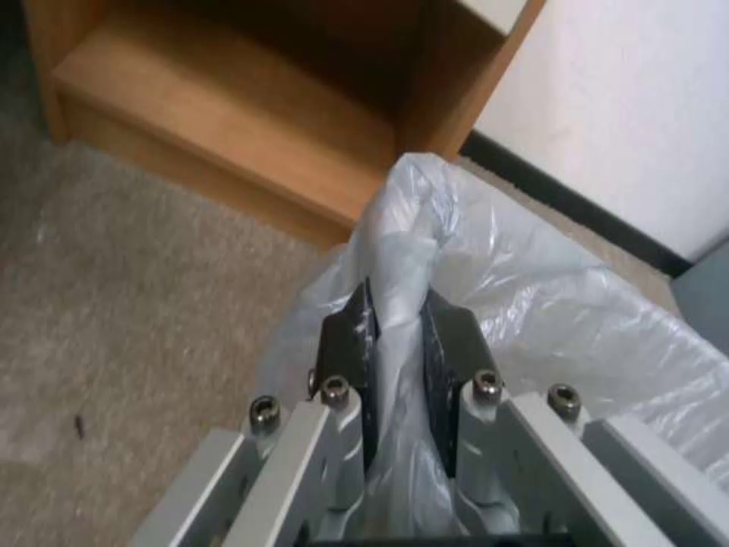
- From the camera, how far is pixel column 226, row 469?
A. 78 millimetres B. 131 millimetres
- A. 78 millimetres
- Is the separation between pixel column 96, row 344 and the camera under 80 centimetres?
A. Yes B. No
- A. Yes
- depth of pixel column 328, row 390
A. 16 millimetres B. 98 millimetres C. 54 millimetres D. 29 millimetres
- B. 98 millimetres
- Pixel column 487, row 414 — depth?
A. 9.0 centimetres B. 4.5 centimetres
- A. 9.0 centimetres
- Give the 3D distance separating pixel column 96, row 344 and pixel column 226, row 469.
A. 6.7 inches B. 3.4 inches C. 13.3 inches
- C. 13.3 inches
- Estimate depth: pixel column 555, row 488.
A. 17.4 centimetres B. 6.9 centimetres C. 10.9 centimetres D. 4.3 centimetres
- B. 6.9 centimetres
